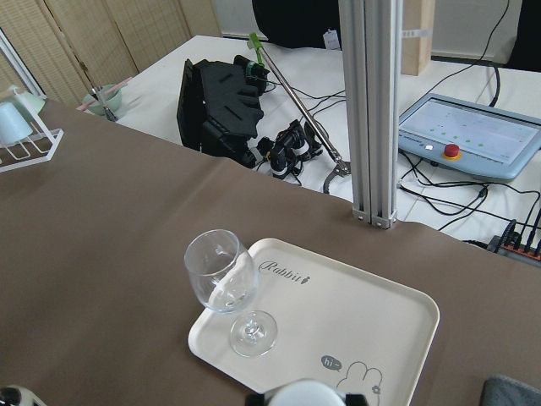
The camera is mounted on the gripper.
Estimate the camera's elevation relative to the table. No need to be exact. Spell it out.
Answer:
fifty-two centimetres
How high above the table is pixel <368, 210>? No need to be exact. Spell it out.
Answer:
three centimetres
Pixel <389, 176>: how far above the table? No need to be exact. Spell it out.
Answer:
twelve centimetres
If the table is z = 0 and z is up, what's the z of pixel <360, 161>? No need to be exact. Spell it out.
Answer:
thirteen centimetres
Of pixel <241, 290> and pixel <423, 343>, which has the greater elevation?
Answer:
pixel <241, 290>
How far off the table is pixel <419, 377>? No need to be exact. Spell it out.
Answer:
zero centimetres
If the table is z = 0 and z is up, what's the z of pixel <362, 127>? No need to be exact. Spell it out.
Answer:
nineteen centimetres
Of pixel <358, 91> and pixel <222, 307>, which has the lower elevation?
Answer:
pixel <222, 307>
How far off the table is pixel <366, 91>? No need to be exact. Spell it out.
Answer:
twenty-five centimetres
